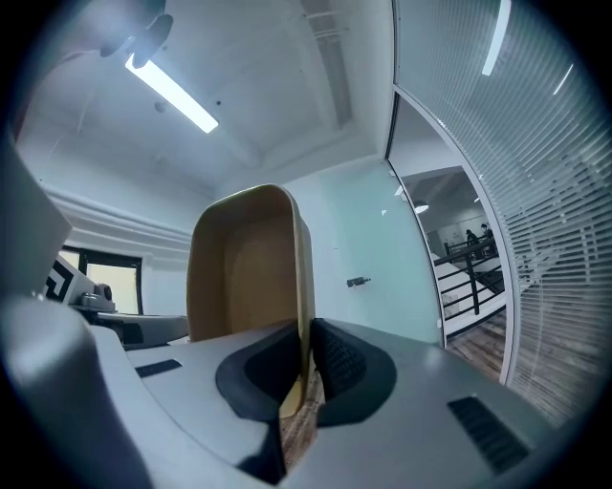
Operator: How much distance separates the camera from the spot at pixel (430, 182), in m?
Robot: 2.80 m
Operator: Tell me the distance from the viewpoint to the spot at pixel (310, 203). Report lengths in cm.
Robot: 199 cm
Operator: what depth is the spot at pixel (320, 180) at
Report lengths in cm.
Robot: 193 cm
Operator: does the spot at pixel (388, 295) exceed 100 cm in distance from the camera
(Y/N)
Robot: Y
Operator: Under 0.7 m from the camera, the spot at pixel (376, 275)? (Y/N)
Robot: N
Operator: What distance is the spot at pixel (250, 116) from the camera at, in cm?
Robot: 184 cm
